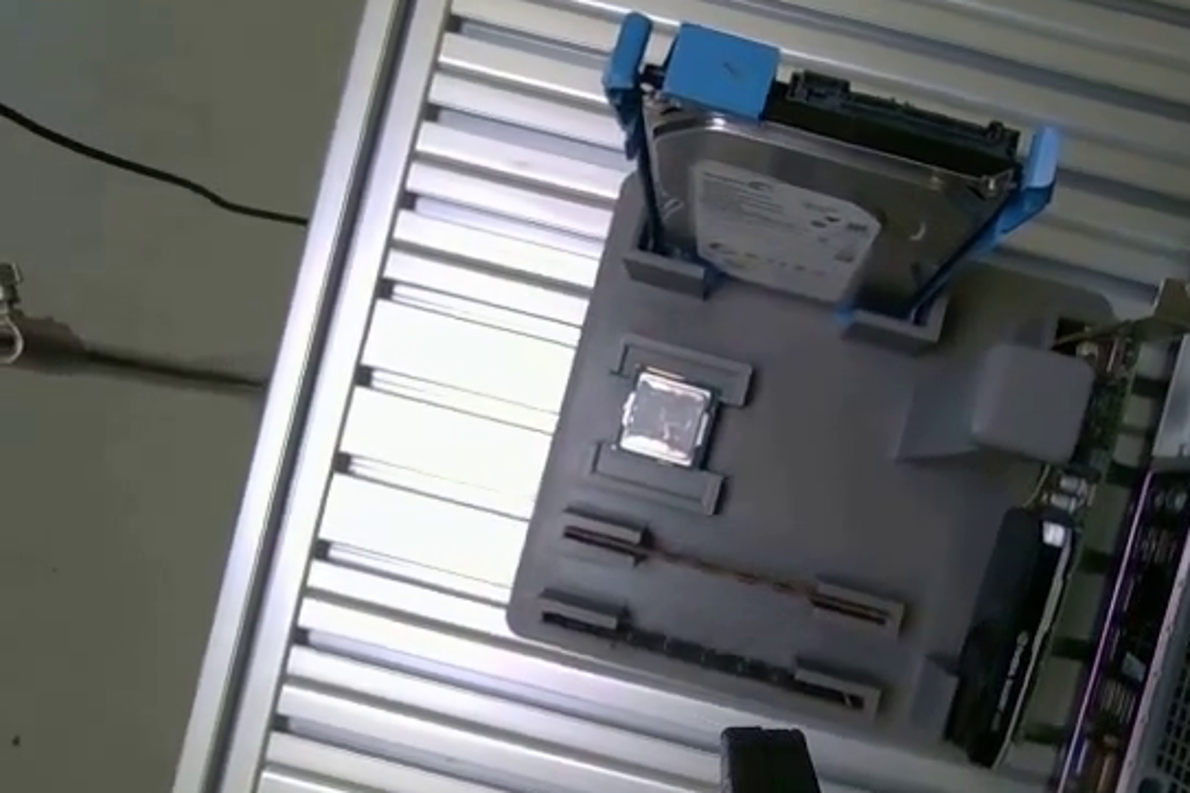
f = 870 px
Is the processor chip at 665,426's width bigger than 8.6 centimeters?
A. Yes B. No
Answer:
B
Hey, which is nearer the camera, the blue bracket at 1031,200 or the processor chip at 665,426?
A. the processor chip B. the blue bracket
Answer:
B
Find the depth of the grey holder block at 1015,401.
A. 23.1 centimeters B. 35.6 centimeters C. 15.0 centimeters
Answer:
A
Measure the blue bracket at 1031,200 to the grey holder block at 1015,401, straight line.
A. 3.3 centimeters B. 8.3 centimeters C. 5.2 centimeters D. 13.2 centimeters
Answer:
C
